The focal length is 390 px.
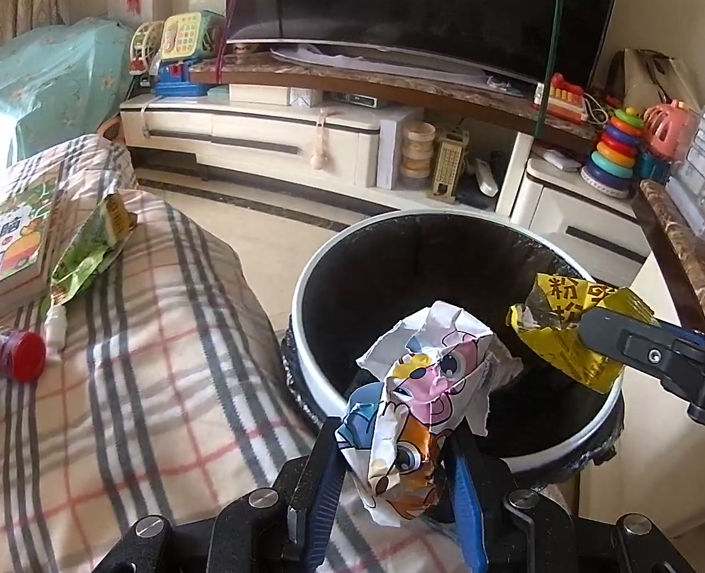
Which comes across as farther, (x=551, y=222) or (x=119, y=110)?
(x=119, y=110)

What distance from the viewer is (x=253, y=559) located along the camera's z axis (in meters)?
0.057

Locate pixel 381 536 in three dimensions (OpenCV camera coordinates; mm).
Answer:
(10, 106, 141)

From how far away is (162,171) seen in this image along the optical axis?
1437mm

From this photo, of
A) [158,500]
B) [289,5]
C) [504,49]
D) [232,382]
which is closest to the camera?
[158,500]

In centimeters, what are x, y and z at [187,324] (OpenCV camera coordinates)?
(-10.0, 2.1, 21.9)

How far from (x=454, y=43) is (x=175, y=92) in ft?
3.296

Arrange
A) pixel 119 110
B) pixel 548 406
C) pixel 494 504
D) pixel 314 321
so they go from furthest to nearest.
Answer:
pixel 119 110
pixel 548 406
pixel 314 321
pixel 494 504

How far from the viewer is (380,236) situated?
281 millimetres

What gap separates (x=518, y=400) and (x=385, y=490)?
0.219 m

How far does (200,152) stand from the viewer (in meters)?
1.287

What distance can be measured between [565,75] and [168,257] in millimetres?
1054

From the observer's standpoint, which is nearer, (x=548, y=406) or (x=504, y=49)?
(x=548, y=406)

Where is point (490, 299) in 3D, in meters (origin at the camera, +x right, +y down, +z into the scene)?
(0.115, 0.009, 0.311)

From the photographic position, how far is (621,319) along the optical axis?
0.405 ft

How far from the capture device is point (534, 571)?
0.048m

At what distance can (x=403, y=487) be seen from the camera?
0.295 ft

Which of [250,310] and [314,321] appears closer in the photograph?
[314,321]

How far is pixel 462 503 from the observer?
0.078 meters

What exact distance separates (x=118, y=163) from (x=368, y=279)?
40.1 cm

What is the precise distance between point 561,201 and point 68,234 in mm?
1005

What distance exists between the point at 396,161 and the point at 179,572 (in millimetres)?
1104

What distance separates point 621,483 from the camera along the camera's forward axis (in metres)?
0.471
